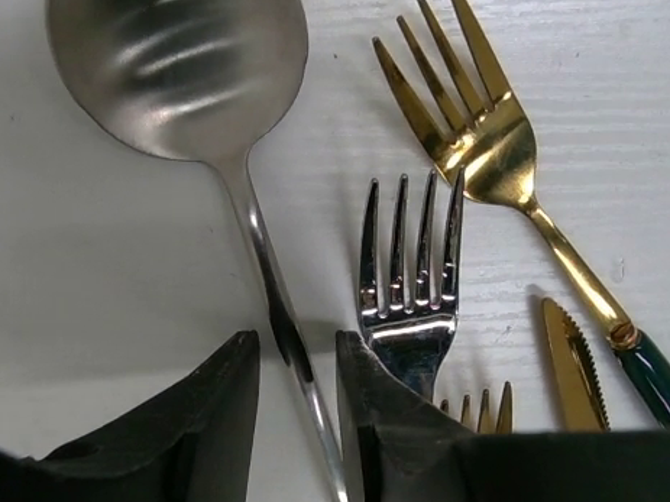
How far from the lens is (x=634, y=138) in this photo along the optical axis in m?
0.14

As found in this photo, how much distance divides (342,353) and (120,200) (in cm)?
6.3

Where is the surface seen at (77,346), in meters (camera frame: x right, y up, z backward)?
(-0.067, -0.025, -0.143)

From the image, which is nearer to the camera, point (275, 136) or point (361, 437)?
point (361, 437)

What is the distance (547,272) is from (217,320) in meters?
0.09

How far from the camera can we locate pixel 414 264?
14.4cm

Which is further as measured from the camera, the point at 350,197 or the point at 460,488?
the point at 350,197

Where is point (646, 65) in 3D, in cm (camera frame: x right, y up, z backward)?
(7.3, 4.3, -13.6)

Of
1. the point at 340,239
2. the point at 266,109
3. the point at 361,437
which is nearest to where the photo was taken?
the point at 361,437

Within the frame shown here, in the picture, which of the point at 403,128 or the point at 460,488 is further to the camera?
the point at 403,128

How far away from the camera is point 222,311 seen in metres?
0.14

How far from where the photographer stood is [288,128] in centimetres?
13.1

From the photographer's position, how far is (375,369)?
0.358 feet

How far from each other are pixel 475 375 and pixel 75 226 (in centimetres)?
11.3

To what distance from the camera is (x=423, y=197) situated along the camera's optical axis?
0.458 ft

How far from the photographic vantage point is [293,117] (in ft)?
0.43

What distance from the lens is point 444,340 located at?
0.15 m

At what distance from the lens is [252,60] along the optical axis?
0.12 m

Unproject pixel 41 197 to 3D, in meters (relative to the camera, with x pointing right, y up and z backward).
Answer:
(-0.068, 0.012, -0.129)

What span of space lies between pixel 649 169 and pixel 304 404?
108 millimetres

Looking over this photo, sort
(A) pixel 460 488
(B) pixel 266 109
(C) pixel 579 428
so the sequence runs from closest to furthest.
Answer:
(A) pixel 460 488, (B) pixel 266 109, (C) pixel 579 428

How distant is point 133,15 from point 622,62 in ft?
0.36
